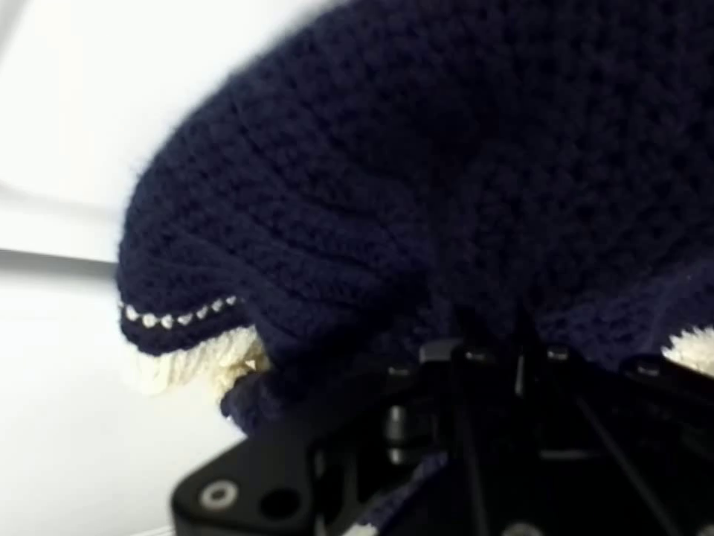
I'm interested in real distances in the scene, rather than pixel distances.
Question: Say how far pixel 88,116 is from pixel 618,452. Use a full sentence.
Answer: The distance from pixel 88,116 to pixel 618,452 is 16.8 centimeters.

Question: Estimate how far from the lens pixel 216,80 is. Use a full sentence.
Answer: Pixel 216,80 appears at a camera distance of 17.2 centimeters.

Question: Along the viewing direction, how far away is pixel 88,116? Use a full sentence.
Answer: Looking through the camera, pixel 88,116 is about 17.0 centimeters away.

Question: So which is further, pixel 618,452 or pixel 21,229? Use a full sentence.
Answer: Measured from the camera, the farther of pixel 618,452 and pixel 21,229 is pixel 21,229.

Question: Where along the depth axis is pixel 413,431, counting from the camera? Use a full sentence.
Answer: Pixel 413,431 lies at roughly 12.2 centimeters from the camera.

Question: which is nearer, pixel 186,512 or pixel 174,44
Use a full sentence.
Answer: Of pixel 186,512 and pixel 174,44, the camera is closer to pixel 186,512.

